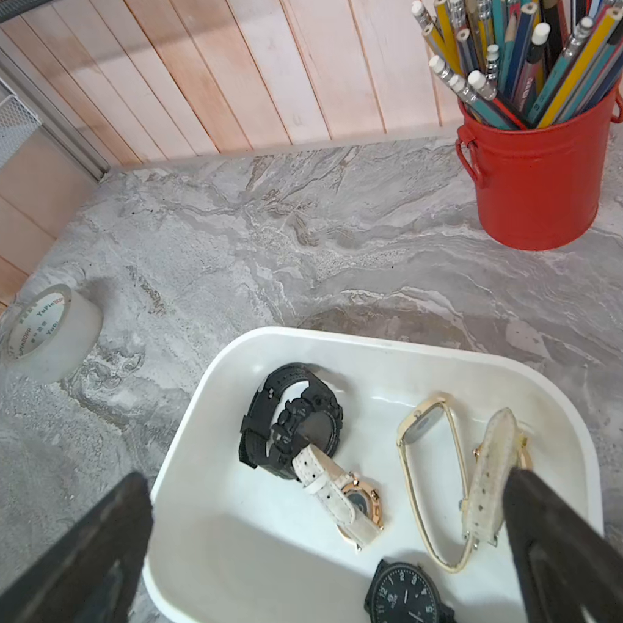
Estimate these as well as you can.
The chunky black watch near (x=309, y=423) has a width of 8 centimetres.
The z-distance from the camera to the chunky black watch near (x=309, y=423) is 28 centimetres.
